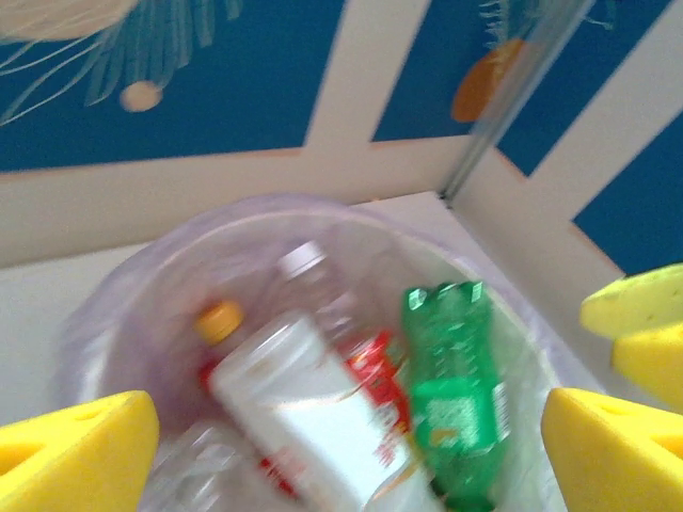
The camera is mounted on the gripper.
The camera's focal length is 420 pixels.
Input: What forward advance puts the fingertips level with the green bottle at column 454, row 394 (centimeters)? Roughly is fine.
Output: About 12 cm
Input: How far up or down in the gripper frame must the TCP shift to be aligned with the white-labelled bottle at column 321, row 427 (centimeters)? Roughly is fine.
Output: 12 cm down
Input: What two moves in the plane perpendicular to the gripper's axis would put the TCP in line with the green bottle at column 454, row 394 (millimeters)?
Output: 65 mm right, then 113 mm down
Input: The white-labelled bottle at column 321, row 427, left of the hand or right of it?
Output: Left
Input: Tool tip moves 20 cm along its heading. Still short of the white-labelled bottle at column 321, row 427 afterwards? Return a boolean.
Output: False
